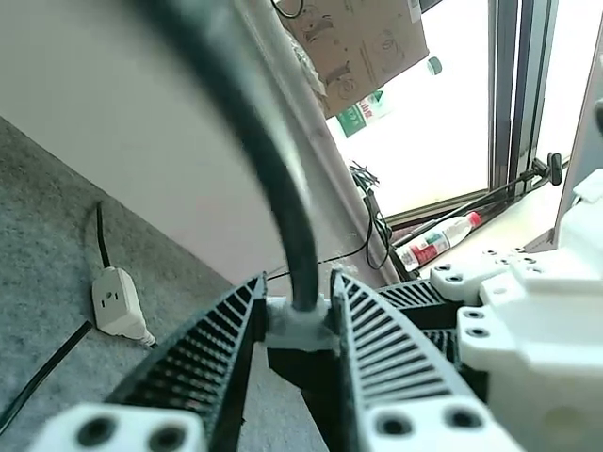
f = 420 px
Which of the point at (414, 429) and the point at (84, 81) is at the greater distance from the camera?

The point at (84, 81).

